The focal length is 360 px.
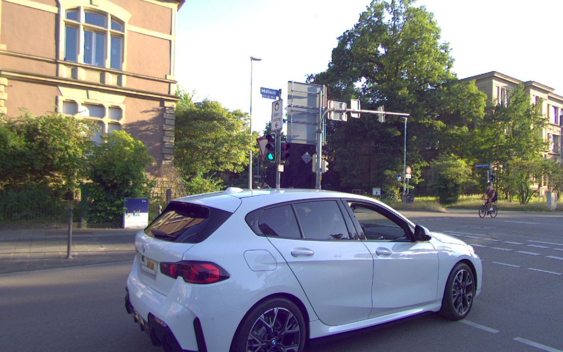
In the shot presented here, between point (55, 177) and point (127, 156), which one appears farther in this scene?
point (55, 177)

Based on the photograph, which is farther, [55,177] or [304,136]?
[304,136]

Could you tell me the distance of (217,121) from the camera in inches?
722

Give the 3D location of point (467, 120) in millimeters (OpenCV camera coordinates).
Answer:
(25407, -7353, 50419)

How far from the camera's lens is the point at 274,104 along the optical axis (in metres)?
11.4

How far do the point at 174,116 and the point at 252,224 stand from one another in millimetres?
18910

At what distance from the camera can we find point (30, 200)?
12.0 meters

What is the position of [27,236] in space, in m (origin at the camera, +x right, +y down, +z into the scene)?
(-6.85, 1.56, 9.52)

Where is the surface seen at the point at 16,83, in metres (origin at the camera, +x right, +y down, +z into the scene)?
(-10.97, -3.66, 14.73)

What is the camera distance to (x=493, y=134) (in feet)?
123

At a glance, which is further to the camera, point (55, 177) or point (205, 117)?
point (205, 117)

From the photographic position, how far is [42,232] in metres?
10.4

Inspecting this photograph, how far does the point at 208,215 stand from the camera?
2.76 meters

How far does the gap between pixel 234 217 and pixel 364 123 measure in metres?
42.3

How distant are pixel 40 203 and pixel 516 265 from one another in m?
13.9

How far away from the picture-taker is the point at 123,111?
1697 centimetres

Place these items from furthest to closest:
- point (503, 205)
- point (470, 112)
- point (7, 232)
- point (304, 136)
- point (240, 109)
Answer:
point (470, 112), point (503, 205), point (240, 109), point (304, 136), point (7, 232)

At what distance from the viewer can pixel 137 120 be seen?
1737 centimetres

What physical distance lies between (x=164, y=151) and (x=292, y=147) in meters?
42.4

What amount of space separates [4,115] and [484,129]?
4323cm

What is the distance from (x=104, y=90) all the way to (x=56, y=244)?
10.1 m

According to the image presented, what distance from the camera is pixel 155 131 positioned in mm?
17854

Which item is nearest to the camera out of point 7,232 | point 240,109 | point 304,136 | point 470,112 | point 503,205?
point 7,232
